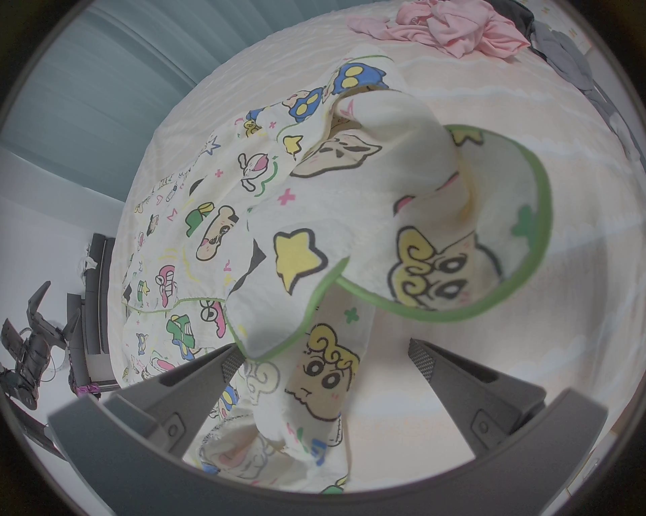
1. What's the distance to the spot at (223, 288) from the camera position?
Approximately 0.132m.
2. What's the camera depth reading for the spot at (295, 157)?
Approximately 0.124m.
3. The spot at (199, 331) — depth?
Approximately 0.136m.
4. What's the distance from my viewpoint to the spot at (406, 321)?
Approximately 0.086m.
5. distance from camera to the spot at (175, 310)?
Approximately 0.139m.
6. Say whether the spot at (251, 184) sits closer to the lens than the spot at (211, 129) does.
Yes.
